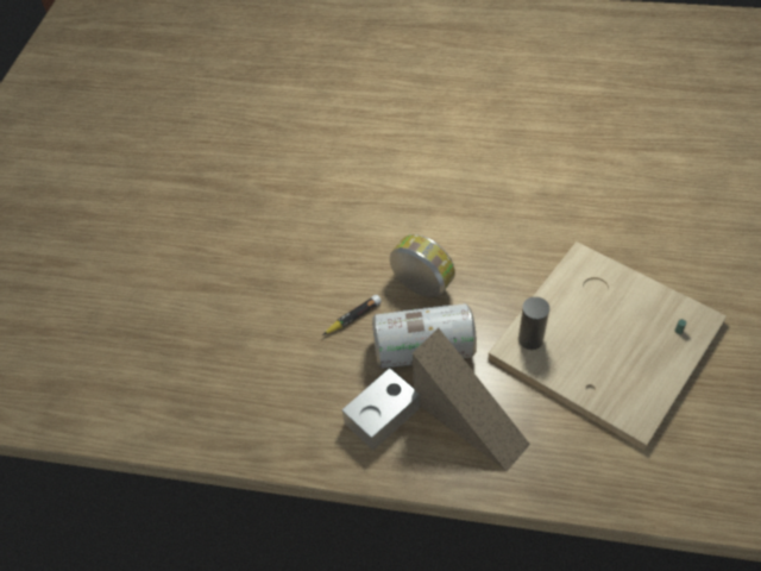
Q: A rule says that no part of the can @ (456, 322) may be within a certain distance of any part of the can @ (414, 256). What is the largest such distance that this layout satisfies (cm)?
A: 3.0 centimeters
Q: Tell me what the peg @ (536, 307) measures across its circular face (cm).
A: 3.2 centimeters
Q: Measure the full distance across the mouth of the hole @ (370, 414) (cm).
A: 2.5 centimeters
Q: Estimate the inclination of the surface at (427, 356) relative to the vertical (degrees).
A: 52 degrees
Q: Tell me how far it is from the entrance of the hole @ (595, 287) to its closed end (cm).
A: 0.4 centimeters
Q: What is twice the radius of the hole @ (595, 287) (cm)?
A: 3.3 centimeters
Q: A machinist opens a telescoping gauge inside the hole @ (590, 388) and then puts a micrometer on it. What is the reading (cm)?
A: 1.2 centimeters
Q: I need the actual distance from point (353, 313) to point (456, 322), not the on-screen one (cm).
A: 14.8 centimeters
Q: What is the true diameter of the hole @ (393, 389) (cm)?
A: 1.9 centimeters
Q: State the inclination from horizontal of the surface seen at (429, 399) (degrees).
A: 90 degrees
